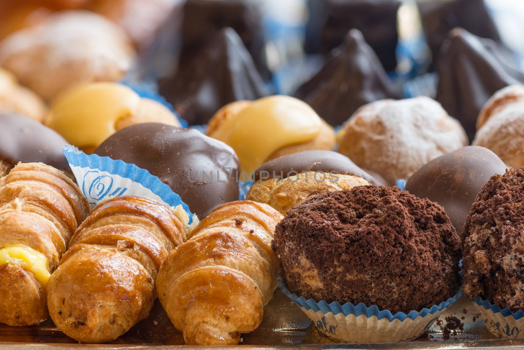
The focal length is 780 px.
**Question:** Could you figure out which of the glazed mini croissant at pixel 113,267 and the caramel glazed cream puff at pixel 102,113 is farther away? Reply in plain English.
**Answer:** Of the glazed mini croissant at pixel 113,267 and the caramel glazed cream puff at pixel 102,113, the one farther from the camera is the caramel glazed cream puff.

**Question:** What's the z-distance of the spot at 409,284 from the camera? Reply in plain English.
**Answer:** From the look of it, the spot at 409,284 is 20.5 centimetres from the camera.

**Question:** So how far away from us is the fluted paper baking cup at pixel 366,320 in this picture? Reply in plain English.
**Answer:** Looking through the camera, the fluted paper baking cup at pixel 366,320 is about 21.0 centimetres away.

